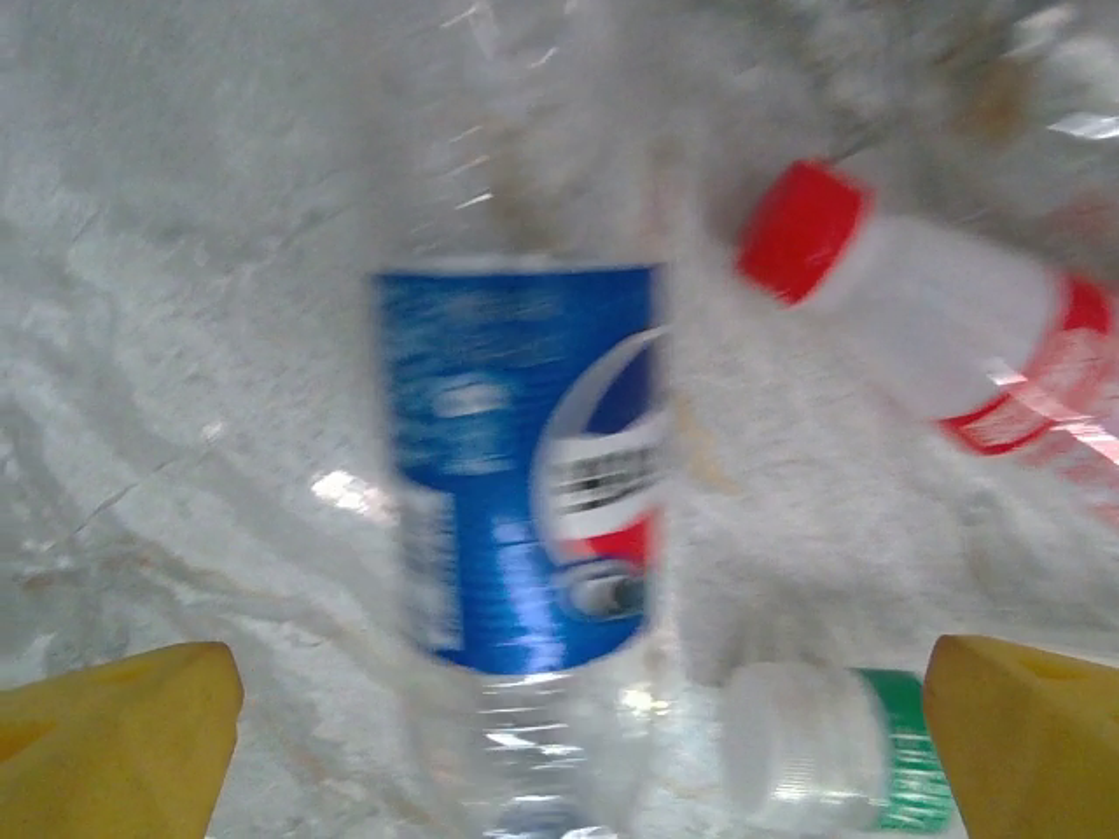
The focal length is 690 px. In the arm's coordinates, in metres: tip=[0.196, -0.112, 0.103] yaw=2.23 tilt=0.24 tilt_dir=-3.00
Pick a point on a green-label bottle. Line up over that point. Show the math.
Green-label bottle: pixel (840, 769)
Spot straight below the gripper: (554, 565)
Error right in the image ≈ 0.070 m
Error up in the image ≈ -0.065 m
Image right, in the arm's axes = (cos(yaw), sin(yaw)) = (cos(2.23), sin(2.23)) = (-0.612, 0.790)
Image up, in the arm's axes = (-sin(yaw), cos(yaw)) = (-0.790, -0.612)
Move = error right × image right + error up × image up = 0.070 × (-0.612, 0.790) + (-0.065) × (-0.790, -0.612) = (0.009, 0.095) m
Target = tip + move = (0.196, -0.112) + (0.009, 0.095) = (0.205, -0.017) m
Length of the move = √(0.009² + 0.095²) = 0.095 m
Lined up to begin with (within 0.02 m)? 0.095 ≥ 0.02, so no
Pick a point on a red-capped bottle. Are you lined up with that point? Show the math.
Red-capped bottle: pixel (945, 332)
Spot straight below the gripper: (554, 565)
Error right in the image ≈ 0.086 m
Error up in the image ≈ 0.039 m
Image right, in the arm's axes = (cos(yaw), sin(yaw)) = (cos(2.23), sin(2.23)) = (-0.612, 0.790)
Image up, in the arm's axes = (-sin(yaw), cos(yaw)) = (-0.790, -0.612)
Move = error right × image right + error up × image up = 0.086 × (-0.612, 0.790) + 0.039 × (-0.790, -0.612) = (-0.083, 0.044) m
Target = tip + move = (0.196, -0.112) + (-0.083, 0.044) = (0.113, -0.068) m
Length of the move = √((-0.083)² + 0.044²) = 0.094 m
Lined up (within 0.02 m)? 0.094 ≥ 0.02, so no
